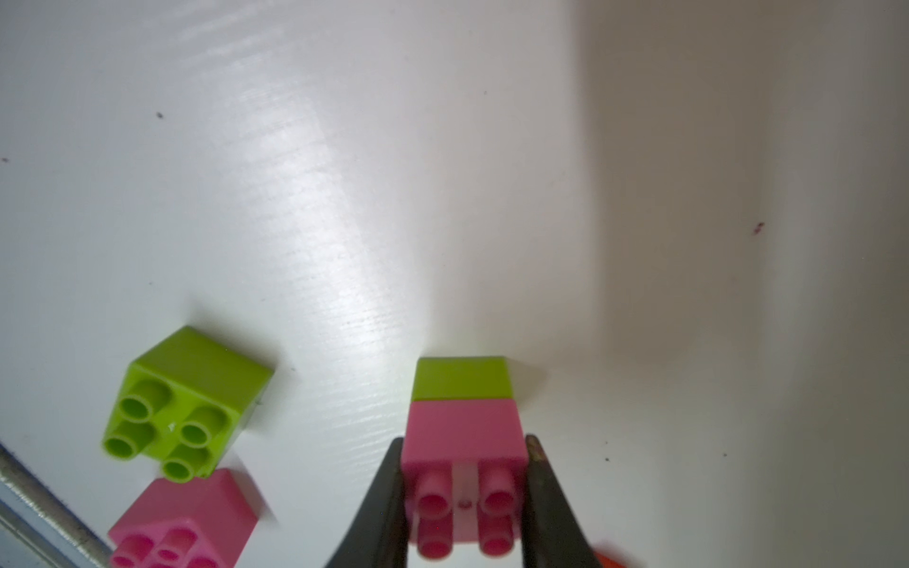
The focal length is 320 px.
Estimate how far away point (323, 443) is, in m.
0.126
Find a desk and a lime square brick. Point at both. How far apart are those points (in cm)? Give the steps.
Desk: pixel (344, 197), depth ≈ 9.3 cm
Lime square brick: pixel (459, 379), depth ≈ 10.2 cm
Difference in the image plane ≈ 6.2 cm
Depth difference = 10.2 - 9.3 = 0.9 cm
Straight-line distance = √(difference in the image plane² + depth difference²) = √(6.2² + 0.9²) = 6.3 cm
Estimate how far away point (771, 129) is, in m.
0.095
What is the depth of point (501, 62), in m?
0.084
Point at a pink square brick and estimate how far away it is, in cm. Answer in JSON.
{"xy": [462, 427], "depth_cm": 8.3}
